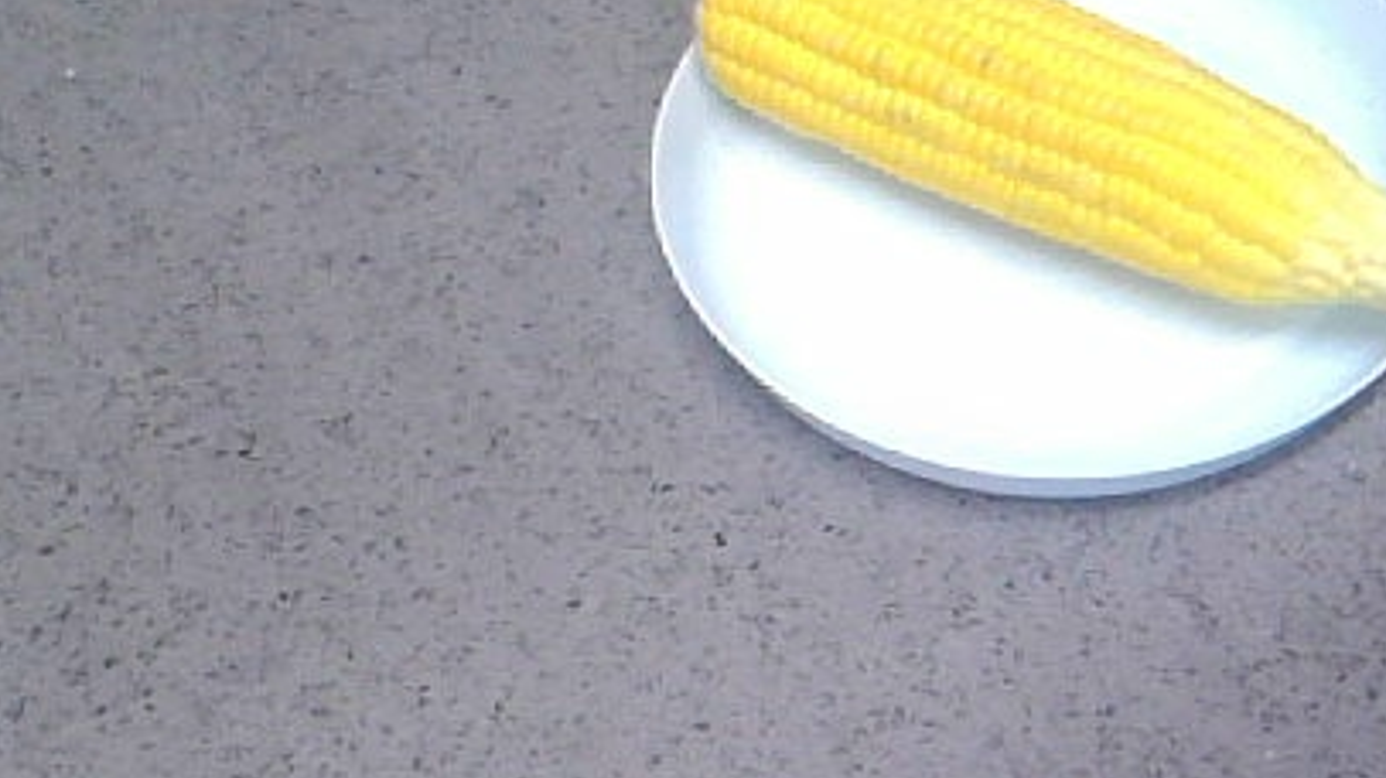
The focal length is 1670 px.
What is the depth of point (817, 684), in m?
0.33
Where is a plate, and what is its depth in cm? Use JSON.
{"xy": [971, 353], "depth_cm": 37.0}
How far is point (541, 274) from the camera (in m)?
0.39
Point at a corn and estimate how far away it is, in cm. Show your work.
Pixel: (947, 73)
Edge pixels: (1048, 232), (1131, 31)
Apparent size = √((1131 − 1048)² + (232 − 31)²) = 217 px
Real size ≈ 4.5 cm
Depth = focal length × real size ÷ apparent size = 1670 × 4.5 ÷ 217 = 34.6 cm
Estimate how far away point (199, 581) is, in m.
0.35
